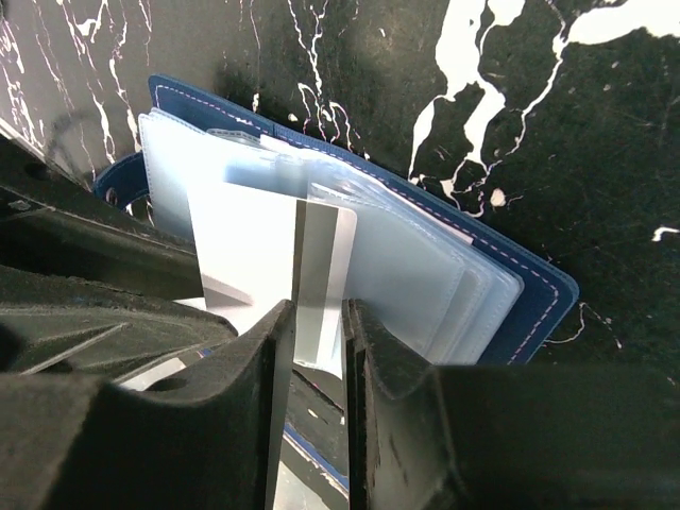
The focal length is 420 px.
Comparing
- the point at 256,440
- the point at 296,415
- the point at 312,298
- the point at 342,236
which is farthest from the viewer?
the point at 296,415

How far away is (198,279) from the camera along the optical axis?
16.2cm

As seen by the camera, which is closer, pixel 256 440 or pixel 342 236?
pixel 256 440

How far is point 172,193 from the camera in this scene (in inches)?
6.28

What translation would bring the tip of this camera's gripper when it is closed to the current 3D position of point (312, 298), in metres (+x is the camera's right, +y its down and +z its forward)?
(-0.002, -0.002, 0.004)

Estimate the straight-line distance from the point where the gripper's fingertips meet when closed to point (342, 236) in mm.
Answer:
31

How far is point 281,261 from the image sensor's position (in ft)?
0.479

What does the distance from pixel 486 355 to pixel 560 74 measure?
7.8 centimetres

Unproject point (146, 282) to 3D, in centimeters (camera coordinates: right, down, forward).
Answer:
(-7.5, 0.9, 16.0)

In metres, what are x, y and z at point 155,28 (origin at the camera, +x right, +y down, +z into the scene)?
(-0.073, -0.091, 0.164)

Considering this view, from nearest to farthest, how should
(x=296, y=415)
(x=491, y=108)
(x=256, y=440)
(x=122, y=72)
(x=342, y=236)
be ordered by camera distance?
1. (x=256, y=440)
2. (x=491, y=108)
3. (x=342, y=236)
4. (x=122, y=72)
5. (x=296, y=415)

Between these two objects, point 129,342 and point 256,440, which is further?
point 129,342

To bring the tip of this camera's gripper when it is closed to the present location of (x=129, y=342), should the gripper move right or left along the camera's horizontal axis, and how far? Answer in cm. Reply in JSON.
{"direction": "left", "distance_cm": 6.6}

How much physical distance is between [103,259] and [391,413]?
14.0 cm

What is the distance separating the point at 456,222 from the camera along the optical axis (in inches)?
4.43

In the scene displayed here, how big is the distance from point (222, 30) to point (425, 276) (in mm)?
107

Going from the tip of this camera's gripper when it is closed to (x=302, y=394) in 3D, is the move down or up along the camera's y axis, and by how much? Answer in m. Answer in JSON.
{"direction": "down", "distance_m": 0.062}

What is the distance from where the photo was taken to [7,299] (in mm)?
119

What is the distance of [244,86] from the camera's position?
14.7 centimetres

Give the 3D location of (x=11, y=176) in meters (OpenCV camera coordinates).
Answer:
(-0.107, -0.027, 0.134)

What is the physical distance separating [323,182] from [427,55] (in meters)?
0.048

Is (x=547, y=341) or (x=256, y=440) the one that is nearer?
(x=256, y=440)

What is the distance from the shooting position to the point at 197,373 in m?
0.079

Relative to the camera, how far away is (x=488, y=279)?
107mm

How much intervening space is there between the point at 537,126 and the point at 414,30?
0.037 meters

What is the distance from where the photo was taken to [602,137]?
8.5 cm

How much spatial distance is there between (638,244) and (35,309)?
0.521ft
